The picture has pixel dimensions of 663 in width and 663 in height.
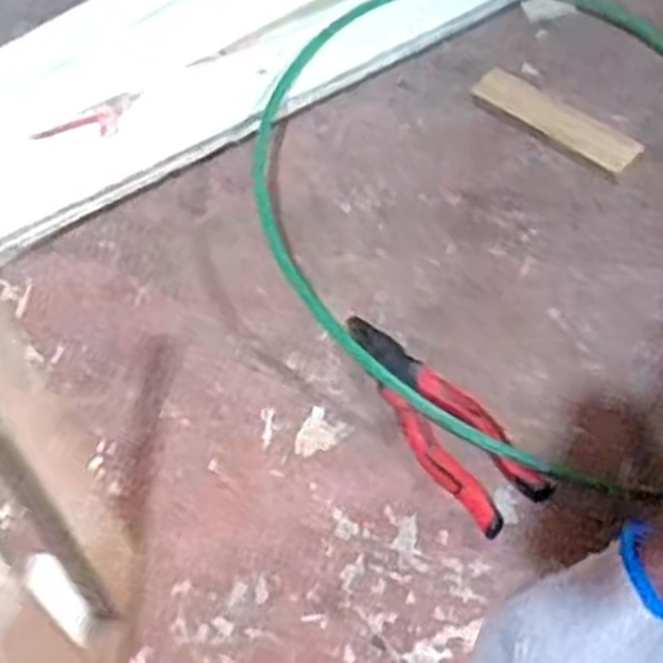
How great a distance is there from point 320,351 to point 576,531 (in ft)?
0.744

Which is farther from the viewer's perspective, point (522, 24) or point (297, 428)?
point (522, 24)

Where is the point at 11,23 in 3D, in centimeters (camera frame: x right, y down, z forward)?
(-29.9, -29.5, 102.6)

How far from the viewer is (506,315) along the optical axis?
0.699 m

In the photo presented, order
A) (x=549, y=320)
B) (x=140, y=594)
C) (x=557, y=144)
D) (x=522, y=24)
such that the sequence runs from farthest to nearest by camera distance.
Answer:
(x=522, y=24), (x=557, y=144), (x=549, y=320), (x=140, y=594)

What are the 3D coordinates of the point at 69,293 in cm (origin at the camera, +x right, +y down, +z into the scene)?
(-19.4, -2.8, 79.9)

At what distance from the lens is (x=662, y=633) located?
397 millimetres

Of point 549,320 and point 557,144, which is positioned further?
point 557,144

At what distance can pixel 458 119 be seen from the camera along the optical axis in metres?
0.836

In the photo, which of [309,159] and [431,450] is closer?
[431,450]

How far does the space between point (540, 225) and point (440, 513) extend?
0.250m

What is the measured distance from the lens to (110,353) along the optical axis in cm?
75.6

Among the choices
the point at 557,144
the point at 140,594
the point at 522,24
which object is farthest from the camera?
the point at 522,24

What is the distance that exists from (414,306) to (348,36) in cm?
28.6

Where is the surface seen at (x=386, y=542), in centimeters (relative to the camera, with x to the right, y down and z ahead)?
(3.6, 13.3, 61.9)

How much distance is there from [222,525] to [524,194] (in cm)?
34.0

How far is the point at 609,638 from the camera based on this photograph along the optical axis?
39.9 centimetres

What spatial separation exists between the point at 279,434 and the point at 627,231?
302 millimetres

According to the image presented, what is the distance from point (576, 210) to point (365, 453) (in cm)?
25.8

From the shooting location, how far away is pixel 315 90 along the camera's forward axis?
85.4 centimetres

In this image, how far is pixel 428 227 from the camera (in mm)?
763

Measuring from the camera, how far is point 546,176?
771 millimetres

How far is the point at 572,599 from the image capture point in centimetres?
41.5
